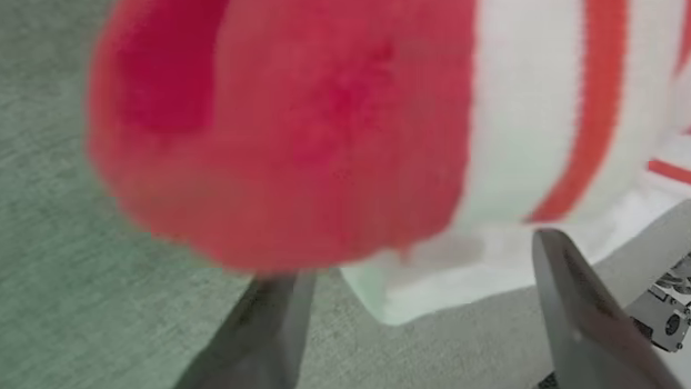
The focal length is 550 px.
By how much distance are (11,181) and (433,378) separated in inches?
4.60

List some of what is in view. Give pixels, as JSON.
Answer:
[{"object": "garment", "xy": [391, 13]}]

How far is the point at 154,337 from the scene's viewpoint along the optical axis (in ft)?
0.408

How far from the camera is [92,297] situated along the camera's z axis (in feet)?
0.382

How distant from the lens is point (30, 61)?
99mm

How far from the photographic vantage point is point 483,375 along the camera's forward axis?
0.173m

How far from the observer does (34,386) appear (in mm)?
119

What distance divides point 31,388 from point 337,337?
0.211ft

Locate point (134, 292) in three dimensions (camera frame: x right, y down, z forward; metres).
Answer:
(-0.042, 0.020, 0.119)

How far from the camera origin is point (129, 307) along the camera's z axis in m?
0.120

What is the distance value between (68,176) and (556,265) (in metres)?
0.088

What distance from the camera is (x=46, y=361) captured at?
118 millimetres

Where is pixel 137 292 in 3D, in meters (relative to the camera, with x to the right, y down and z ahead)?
(-0.041, 0.020, 0.119)

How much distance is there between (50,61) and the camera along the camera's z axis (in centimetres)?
10.0
